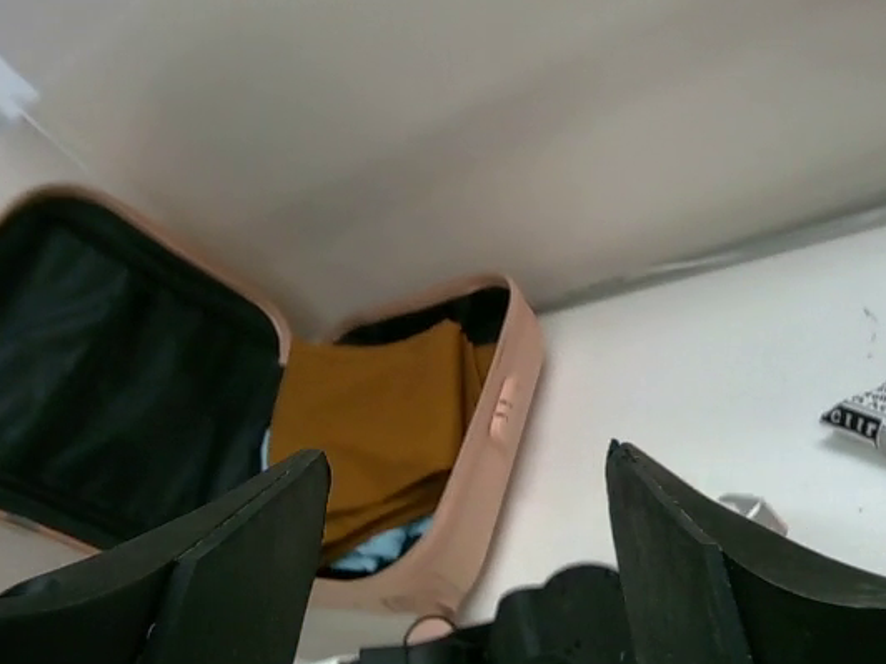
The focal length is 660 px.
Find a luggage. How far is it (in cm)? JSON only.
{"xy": [117, 361], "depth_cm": 82.3}
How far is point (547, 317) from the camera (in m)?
0.878
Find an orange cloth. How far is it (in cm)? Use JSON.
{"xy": [388, 410], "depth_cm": 75.9}
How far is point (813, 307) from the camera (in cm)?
64.4
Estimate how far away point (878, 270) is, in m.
0.629
